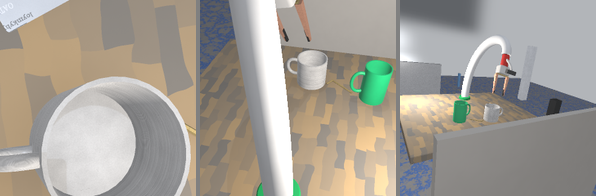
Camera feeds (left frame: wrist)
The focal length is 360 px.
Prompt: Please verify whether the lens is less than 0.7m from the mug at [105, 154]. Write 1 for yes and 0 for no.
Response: 1

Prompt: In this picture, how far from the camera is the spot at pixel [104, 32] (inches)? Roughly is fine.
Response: 12in.

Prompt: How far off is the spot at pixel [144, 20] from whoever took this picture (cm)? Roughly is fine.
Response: 31cm.

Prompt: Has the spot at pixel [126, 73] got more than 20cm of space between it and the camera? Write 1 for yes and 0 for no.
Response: 1

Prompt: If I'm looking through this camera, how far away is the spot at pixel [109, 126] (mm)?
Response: 297mm.

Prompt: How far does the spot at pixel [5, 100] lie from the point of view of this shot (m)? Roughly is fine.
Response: 0.28m.

